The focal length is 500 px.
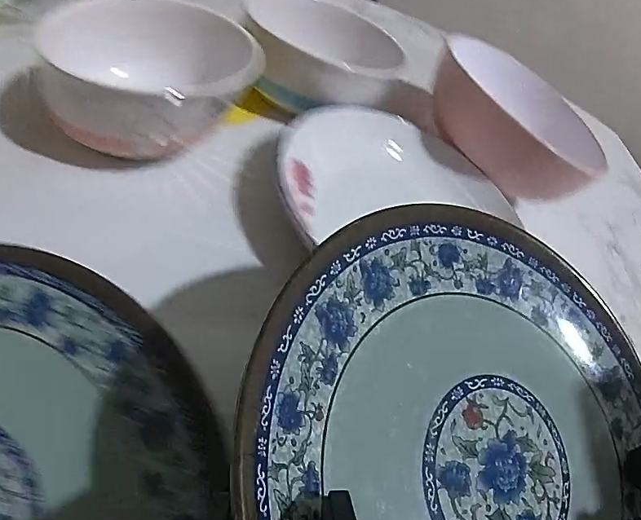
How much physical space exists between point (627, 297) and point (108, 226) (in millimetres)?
429

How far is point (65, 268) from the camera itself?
17.6 centimetres

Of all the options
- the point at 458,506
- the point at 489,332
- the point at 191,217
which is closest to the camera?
the point at 458,506

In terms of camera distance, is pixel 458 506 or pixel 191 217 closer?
pixel 458 506

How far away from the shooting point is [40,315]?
0.558 ft

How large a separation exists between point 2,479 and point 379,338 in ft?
0.446

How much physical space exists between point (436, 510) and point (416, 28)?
0.593 metres

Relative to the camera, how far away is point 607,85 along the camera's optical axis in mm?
1409

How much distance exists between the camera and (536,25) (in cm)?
123.4

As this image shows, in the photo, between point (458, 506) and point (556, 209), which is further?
point (556, 209)

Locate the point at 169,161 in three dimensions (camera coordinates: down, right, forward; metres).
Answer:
(-0.056, -0.081, 0.264)

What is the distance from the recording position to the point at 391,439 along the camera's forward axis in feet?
0.468

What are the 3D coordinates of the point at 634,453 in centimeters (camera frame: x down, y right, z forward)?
(7.4, 13.9, 17.5)

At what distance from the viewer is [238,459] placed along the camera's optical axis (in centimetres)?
10.5

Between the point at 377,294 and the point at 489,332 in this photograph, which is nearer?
the point at 377,294

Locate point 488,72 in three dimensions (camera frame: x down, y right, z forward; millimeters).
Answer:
(-165, 142, 392)

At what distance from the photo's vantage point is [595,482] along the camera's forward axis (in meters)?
0.170

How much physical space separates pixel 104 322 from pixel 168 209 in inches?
3.28

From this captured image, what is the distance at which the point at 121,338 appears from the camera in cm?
17.4

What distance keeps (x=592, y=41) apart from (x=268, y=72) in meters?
1.430

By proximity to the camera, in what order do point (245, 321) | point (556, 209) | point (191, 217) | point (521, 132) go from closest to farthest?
point (245, 321)
point (191, 217)
point (521, 132)
point (556, 209)

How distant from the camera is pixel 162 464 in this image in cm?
15.6

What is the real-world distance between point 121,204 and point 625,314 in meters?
0.401
